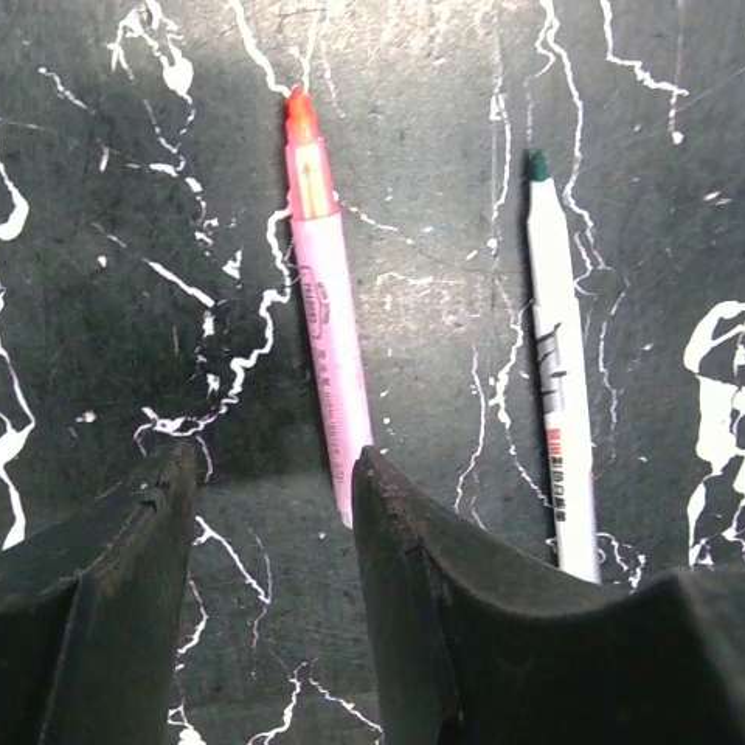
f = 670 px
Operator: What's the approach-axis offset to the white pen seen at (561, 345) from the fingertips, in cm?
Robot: 2.7cm from the fingertips.
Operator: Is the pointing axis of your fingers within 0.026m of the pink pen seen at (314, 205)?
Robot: No.
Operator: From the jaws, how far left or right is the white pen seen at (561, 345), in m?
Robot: It comes to 0.070m right.
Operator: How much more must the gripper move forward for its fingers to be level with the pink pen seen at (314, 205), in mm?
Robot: 38mm.
